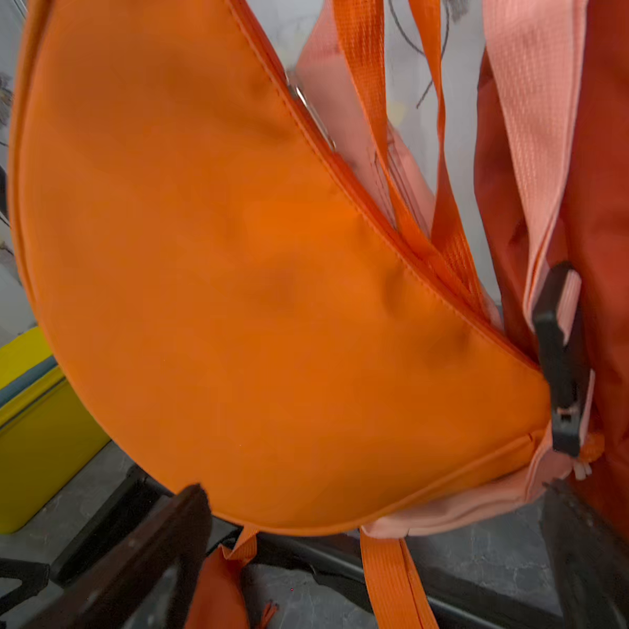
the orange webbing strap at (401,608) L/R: Right.
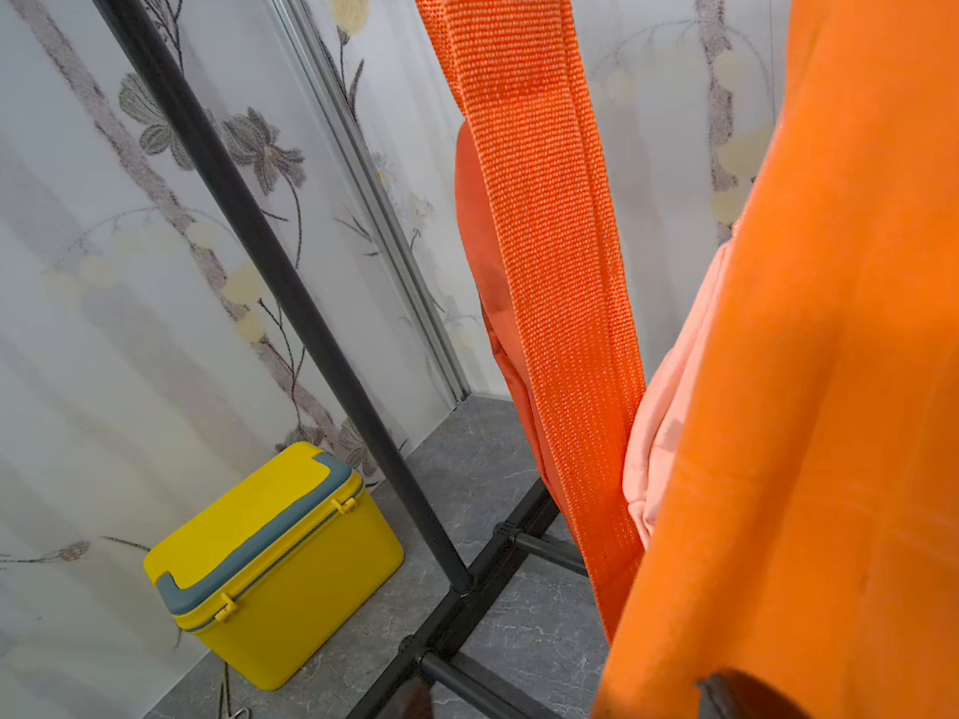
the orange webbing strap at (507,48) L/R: Left.
